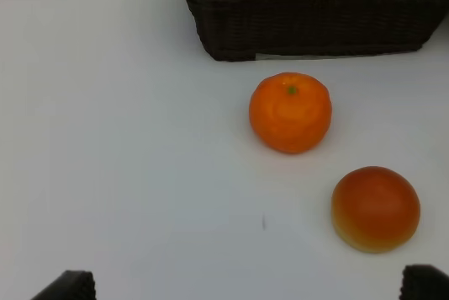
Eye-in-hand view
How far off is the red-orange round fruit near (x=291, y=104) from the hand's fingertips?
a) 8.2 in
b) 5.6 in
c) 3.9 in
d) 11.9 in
d

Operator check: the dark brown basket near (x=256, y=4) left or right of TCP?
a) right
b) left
a

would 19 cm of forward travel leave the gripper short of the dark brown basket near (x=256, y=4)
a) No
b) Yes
b

